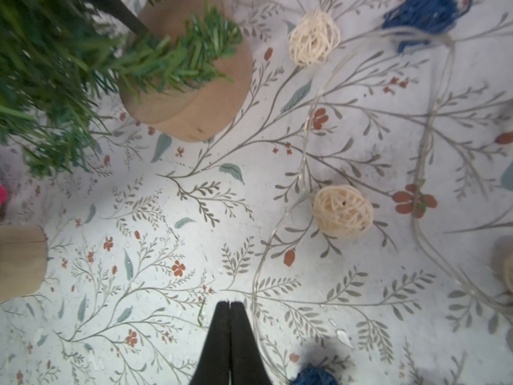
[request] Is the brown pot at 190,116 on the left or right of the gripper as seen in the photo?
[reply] Hmm, left.
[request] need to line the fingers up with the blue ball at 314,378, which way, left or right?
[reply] Going by the photo, right.
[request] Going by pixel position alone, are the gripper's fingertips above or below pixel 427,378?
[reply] The gripper's fingertips appear above pixel 427,378 in the picture.
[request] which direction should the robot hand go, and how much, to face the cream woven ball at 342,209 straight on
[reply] I'd say 6.1 centimetres right and 2.6 centimetres up.
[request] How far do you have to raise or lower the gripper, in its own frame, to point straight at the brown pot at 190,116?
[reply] Shift 6.2 centimetres up.
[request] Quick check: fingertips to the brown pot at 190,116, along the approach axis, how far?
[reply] Roughly 10.7 centimetres ahead of the tips.
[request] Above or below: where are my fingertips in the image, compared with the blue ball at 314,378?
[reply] In the image, the fingertips are above the blue ball at 314,378.
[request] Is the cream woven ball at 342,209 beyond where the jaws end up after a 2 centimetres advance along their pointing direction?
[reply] Yes.
